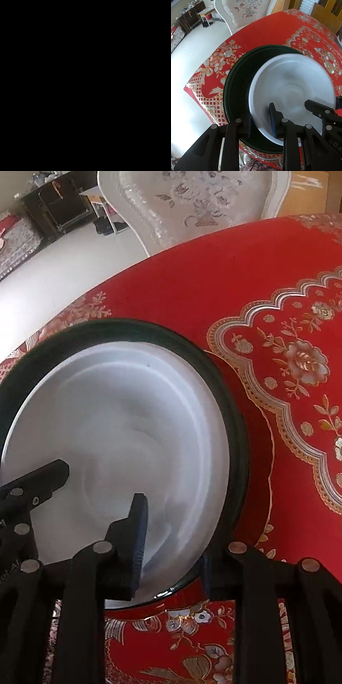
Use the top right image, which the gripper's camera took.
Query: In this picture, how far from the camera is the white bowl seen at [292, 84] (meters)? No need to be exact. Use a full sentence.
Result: The distance from the camera to the white bowl seen at [292, 84] is 0.13 meters.
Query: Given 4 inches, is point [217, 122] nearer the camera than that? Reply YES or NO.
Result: NO.
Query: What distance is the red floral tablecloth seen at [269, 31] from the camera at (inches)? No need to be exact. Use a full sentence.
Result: The depth of the red floral tablecloth seen at [269, 31] is 10 inches.
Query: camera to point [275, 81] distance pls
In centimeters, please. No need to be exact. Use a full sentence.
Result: Point [275, 81] has a depth from the camera of 12 centimeters.
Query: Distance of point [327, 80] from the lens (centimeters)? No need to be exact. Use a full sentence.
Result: Point [327, 80] has a depth from the camera of 9 centimeters.
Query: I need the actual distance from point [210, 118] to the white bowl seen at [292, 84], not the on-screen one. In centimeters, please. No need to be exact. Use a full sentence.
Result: From point [210, 118] to the white bowl seen at [292, 84] it is 22 centimeters.
